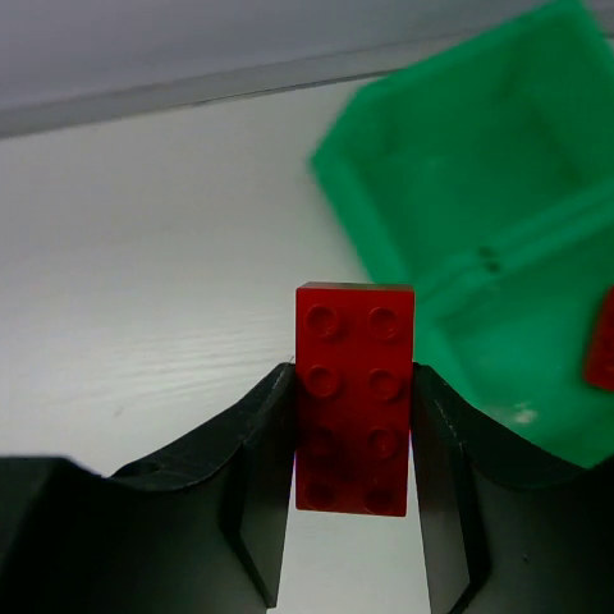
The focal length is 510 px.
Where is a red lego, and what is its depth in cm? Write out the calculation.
Position in the image: (354, 326)
Opposite edges: (351, 511), (355, 284)
Size in pixels = √((355 - 351)² + (511 - 284)²) = 227 px
Real size ≈ 6.2 cm
Depth = focal length × real size / size in pixels = 510 × 6.2 / 227 = 13.9 cm
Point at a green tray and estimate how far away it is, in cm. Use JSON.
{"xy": [505, 178], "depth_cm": 34.9}
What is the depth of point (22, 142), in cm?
37.6
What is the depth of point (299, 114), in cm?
37.0
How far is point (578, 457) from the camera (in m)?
0.27
